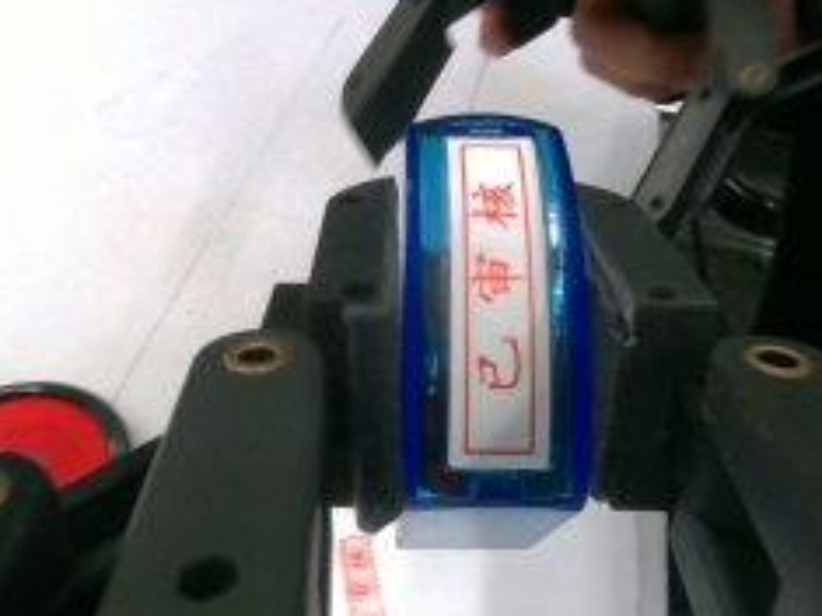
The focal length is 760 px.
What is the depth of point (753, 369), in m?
0.08
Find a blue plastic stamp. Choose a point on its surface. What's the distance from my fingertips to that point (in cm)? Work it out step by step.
Where the fingertips would meet: at (456, 285), depth ≈ 10.8 cm
Blue plastic stamp: at (498, 376), depth ≈ 9.4 cm
Forward = object depth − fingertip depth = 9.4 − 10.8 = -1.4 cm
Right of the fingertips ≈ 0.5 cm
Down from the fingertips ≈ 1.2 cm
Total distance = √(forward² + right² + down²) = √((-1.4)² + 0.5² + 1.2²) = 1.9 cm
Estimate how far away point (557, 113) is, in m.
0.42
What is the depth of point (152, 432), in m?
0.26
